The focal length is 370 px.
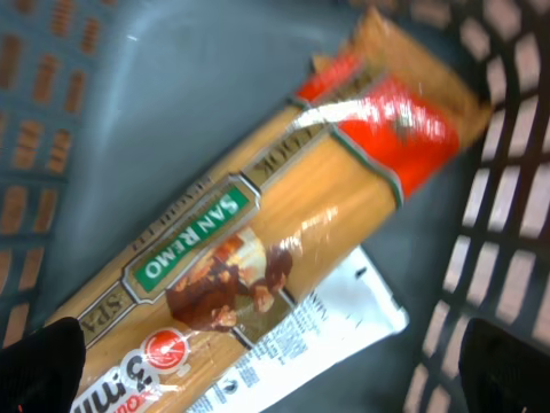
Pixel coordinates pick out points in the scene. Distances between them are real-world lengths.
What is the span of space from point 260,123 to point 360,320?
0.133 m

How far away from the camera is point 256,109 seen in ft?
0.779

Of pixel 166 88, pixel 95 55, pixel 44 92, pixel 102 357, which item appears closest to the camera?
pixel 102 357

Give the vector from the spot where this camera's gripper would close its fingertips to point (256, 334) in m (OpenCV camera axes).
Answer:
(-0.006, 0.028, 0.085)

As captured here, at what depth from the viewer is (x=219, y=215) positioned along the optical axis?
193mm

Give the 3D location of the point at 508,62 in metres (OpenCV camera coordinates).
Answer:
(0.114, -0.071, 0.184)

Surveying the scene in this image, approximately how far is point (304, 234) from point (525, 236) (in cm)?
9.6

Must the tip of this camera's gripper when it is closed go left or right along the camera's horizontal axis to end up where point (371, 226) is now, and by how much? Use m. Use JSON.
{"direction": "right", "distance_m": 0.054}

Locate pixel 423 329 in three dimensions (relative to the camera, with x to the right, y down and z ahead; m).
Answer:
(0.085, 0.070, 0.213)

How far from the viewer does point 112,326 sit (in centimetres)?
17.3

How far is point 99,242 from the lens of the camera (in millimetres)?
243

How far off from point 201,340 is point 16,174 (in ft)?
0.419

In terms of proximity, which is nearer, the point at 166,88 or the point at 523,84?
the point at 523,84

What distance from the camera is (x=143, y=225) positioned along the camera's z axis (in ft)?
0.792

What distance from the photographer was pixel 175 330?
0.172 meters

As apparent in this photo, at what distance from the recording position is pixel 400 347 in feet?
0.726

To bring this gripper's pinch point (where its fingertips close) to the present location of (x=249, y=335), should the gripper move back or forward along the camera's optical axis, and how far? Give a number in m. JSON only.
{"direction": "forward", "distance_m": 0.083}

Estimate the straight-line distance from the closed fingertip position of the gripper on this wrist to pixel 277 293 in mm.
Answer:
89

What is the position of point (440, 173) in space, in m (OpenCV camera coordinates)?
(0.098, -0.019, 0.222)

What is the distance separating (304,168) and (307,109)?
3.6cm

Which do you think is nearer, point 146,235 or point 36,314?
point 146,235

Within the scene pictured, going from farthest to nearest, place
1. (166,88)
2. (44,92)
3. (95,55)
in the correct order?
1. (166,88)
2. (95,55)
3. (44,92)

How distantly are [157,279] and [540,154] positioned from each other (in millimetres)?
183

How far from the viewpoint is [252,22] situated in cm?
23.6

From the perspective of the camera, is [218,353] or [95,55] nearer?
[218,353]

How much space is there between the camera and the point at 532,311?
0.143 metres

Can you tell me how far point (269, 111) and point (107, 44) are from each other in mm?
105
